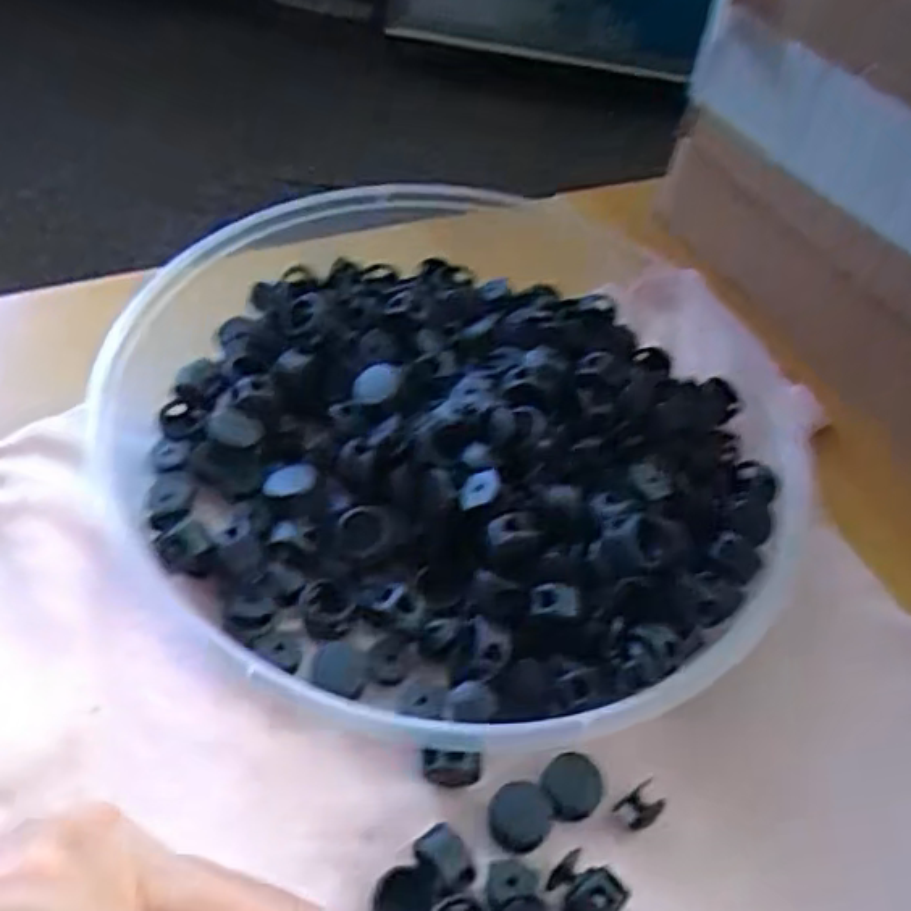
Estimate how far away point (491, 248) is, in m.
0.303
